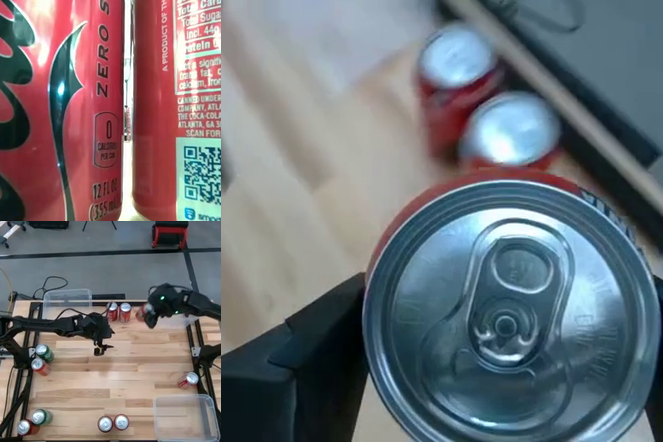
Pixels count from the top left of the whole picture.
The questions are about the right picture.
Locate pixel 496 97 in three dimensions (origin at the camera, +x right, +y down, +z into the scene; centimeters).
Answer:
(3.8, -8.6, 27.8)

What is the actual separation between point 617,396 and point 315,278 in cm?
32.4

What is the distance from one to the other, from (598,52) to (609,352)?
1623mm

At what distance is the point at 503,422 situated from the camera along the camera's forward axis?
0.08 m

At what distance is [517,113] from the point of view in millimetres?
271

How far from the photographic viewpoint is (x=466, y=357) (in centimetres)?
8.1

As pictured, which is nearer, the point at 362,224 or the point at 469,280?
the point at 469,280

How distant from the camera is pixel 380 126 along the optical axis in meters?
0.42

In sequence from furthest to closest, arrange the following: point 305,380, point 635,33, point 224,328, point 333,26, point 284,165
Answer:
point 635,33, point 333,26, point 284,165, point 224,328, point 305,380

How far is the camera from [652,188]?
369 millimetres

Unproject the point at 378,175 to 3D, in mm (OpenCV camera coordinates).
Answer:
(-63, -46, 397)

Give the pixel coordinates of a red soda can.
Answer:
(511,306)

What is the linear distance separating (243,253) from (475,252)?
352mm

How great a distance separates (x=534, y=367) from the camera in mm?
79

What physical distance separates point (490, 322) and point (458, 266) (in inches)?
0.51

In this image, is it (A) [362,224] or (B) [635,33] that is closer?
(A) [362,224]

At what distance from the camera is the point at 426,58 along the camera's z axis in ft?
0.96

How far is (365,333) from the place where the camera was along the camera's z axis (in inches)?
3.18
